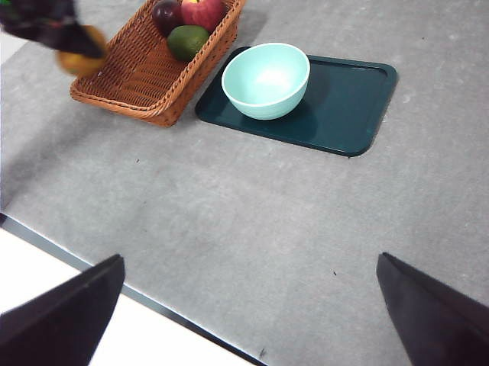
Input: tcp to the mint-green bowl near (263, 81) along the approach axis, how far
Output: 43.3 centimeters
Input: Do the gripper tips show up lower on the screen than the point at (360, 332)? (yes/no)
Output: No
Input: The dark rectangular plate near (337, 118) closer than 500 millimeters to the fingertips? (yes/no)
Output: Yes
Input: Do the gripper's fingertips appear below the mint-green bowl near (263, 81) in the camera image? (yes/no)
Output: Yes
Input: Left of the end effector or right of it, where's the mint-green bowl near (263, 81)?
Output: Right
